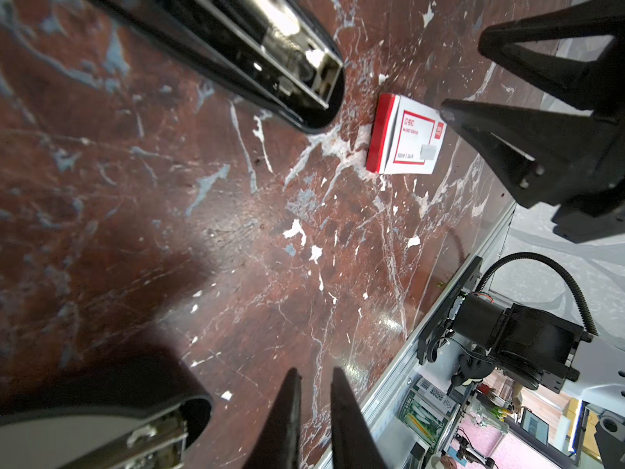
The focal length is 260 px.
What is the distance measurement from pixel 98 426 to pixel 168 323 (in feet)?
0.109

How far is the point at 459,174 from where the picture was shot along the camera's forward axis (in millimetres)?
270

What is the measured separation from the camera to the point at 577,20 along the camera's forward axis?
12.4 cm

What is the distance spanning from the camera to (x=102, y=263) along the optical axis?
0.080m

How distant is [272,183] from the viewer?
0.113m

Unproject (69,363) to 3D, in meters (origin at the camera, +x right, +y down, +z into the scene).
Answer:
(-0.076, 0.037, 0.083)

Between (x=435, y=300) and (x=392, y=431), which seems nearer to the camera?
(x=435, y=300)

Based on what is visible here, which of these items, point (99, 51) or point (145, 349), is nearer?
point (99, 51)

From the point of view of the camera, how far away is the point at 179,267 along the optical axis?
3.83 inches

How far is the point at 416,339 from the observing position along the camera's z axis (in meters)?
0.360

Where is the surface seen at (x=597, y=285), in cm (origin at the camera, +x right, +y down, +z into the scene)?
(59.0, 9.9, 53.7)

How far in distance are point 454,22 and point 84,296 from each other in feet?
0.774

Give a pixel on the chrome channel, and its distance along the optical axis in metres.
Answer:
(266, 53), 0.063 metres

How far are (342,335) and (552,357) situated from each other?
28.7cm

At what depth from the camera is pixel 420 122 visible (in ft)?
0.526

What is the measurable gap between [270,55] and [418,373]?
1.540 feet

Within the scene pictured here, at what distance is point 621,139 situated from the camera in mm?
104

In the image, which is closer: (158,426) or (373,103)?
(158,426)
